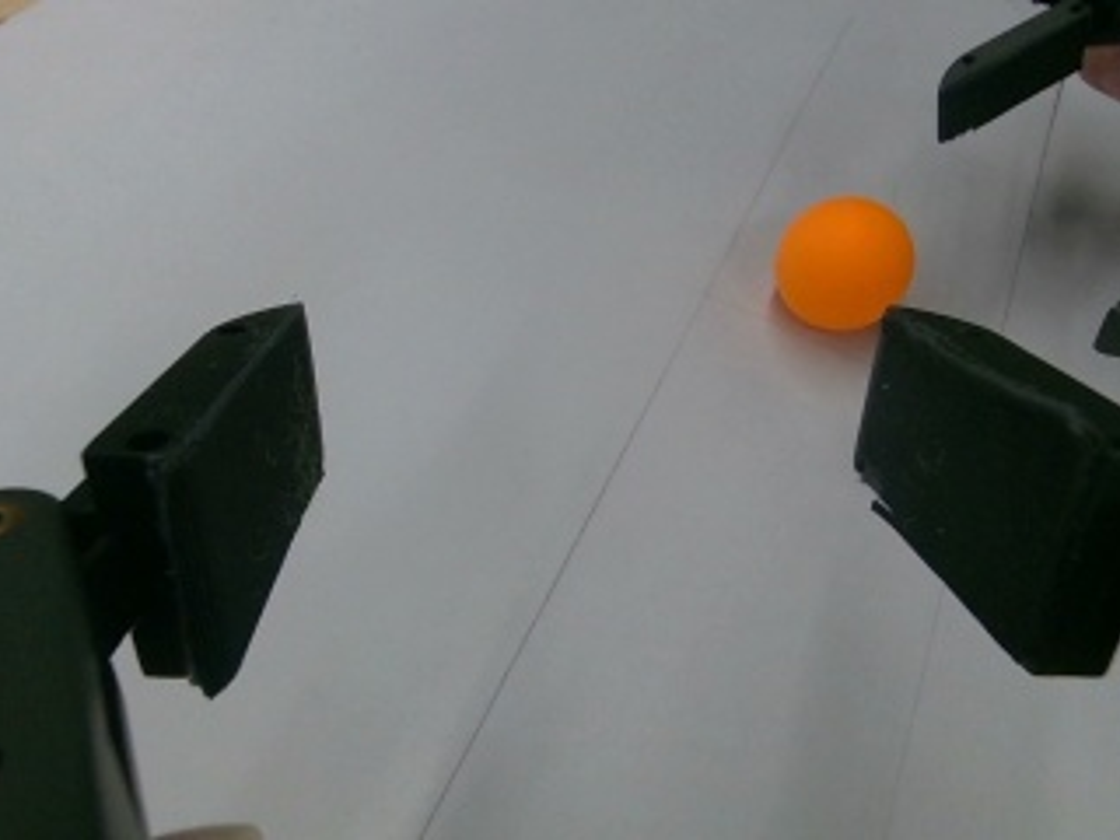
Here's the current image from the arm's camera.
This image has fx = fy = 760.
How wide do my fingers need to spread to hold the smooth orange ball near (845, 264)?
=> Looks like 3.9 centimetres.
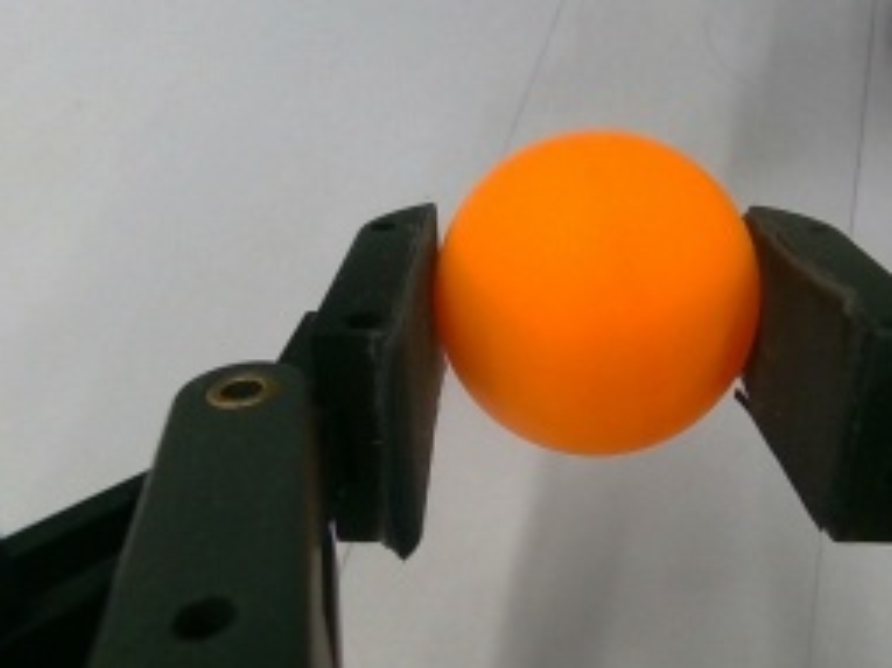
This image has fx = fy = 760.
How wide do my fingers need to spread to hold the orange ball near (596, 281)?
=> Looks like 3.6 centimetres.
